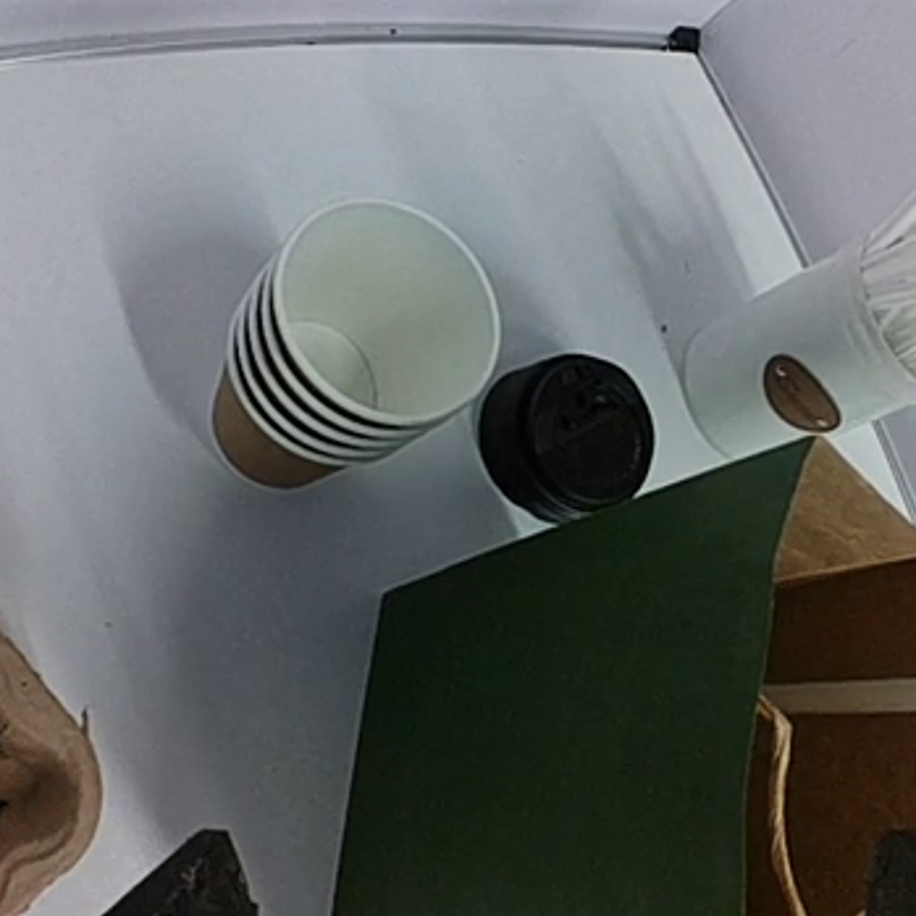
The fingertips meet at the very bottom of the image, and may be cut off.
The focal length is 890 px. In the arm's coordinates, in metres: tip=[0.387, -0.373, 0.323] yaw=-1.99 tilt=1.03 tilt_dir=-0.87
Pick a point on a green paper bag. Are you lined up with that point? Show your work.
Green paper bag: pixel (547, 893)
Where the gripper would land if it went straight down: (131, 804)
Offset right in the image ≈ 0.083 m
Offset up in the image ≈ -0.014 m
Image right, in the arm's axes = (cos(yaw), sin(yaw)) = (cos(-1.99), sin(-1.99)) = (-0.407, -0.913)
Image up, in the arm's axes = (-sin(yaw), cos(yaw)) = (0.913, -0.407)
Move = offset right × image right + offset up × image up = 0.083 × (-0.407, -0.913) + (-0.014) × (0.913, -0.407) = (-0.047, -0.070) m
New position = tip + move = (0.387, -0.373) + (-0.047, -0.070) = (0.340, -0.443) m
Length of the move = √((-0.047)² + (-0.070)²) = 0.084 m
Lined up (within 0.02 m)? 0.084 ≥ 0.02, so no
